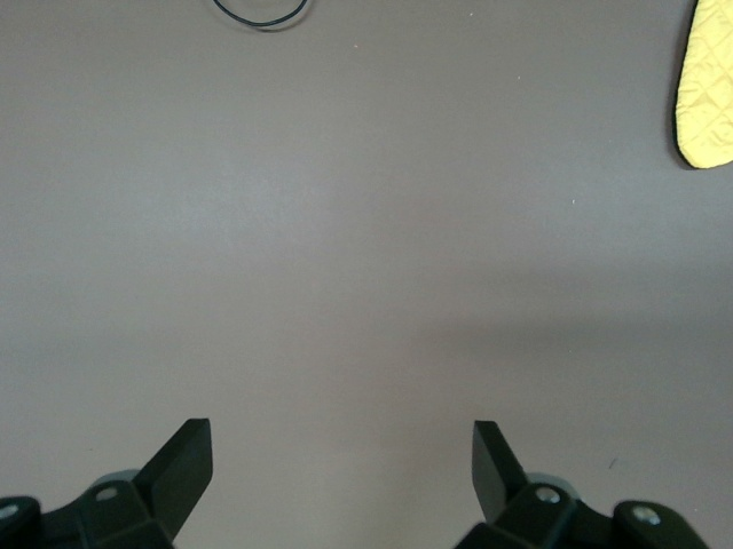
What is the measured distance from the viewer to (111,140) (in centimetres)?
60.6

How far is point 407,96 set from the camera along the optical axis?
0.587m

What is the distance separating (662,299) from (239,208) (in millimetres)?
594

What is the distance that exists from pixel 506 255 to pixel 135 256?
0.517 meters

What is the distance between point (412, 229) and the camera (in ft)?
1.985

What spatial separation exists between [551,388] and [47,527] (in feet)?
2.046

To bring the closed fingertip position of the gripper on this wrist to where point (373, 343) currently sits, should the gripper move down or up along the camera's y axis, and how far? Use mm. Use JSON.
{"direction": "down", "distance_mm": 28}

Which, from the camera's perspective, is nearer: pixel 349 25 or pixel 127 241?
pixel 349 25

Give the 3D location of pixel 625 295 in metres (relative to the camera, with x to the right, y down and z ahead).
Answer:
(0.351, 0.022, 0.605)

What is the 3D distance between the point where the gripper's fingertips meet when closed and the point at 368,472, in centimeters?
52.9

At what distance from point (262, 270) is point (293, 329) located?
3.69 inches

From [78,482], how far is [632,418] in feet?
2.689

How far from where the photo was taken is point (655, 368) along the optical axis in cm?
61.5

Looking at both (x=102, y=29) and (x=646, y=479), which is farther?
(x=646, y=479)

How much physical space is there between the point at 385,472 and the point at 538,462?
0.222 metres

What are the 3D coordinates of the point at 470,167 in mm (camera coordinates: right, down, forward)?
(134, -150, 594)

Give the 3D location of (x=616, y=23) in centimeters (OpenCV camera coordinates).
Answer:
(31.9, -33.1, 56.8)

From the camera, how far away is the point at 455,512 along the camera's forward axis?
648 millimetres

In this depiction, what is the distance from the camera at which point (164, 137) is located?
0.604 m

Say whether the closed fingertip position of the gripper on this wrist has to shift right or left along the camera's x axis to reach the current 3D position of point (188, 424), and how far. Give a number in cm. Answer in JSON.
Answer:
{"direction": "left", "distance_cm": 5.1}

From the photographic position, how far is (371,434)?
0.638 m

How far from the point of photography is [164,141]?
60.4 centimetres

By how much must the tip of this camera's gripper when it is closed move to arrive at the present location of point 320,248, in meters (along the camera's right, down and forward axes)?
(-0.058, -0.104, 0.448)

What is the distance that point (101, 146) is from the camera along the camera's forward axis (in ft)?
1.994

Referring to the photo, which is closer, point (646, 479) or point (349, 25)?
point (349, 25)
